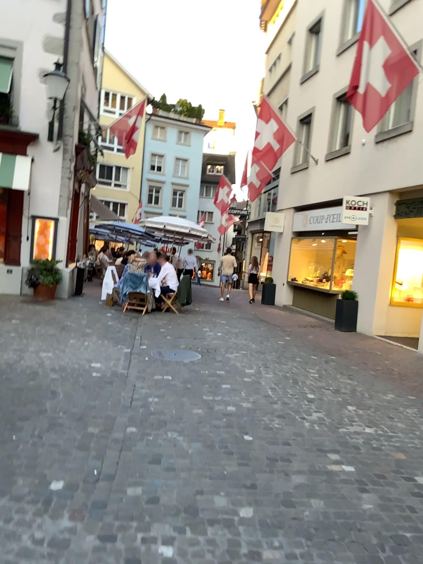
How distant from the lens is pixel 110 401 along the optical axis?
4.28 m

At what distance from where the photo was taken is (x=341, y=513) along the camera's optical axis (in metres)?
2.68

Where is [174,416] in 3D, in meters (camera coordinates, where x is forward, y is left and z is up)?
(4.08, 0.32, -1.23)

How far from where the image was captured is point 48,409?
3.89 meters

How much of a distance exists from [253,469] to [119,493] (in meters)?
0.93

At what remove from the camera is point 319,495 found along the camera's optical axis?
2.86 m

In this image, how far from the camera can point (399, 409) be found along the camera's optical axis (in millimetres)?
4762

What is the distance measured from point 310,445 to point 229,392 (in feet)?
4.50

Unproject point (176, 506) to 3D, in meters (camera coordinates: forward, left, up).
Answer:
(2.62, 0.19, -1.30)

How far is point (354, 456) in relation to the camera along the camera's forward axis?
350 centimetres

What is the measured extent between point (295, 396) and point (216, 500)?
2.36 meters

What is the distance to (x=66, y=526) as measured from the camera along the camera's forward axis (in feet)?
7.66

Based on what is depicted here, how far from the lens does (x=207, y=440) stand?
3.60 m

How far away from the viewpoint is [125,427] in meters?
3.73

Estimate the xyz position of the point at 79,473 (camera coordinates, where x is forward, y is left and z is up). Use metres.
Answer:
(2.90, 0.82, -1.23)
